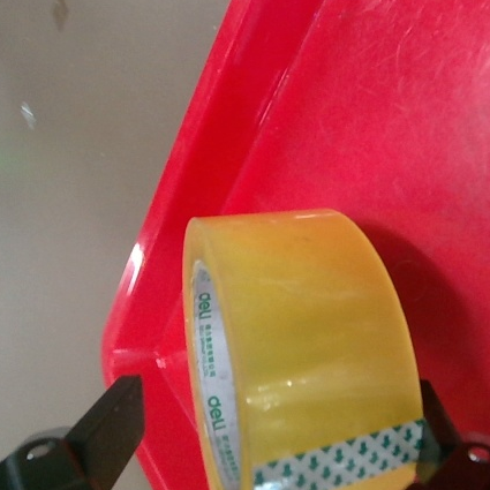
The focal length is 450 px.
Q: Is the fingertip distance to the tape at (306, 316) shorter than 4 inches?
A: Yes
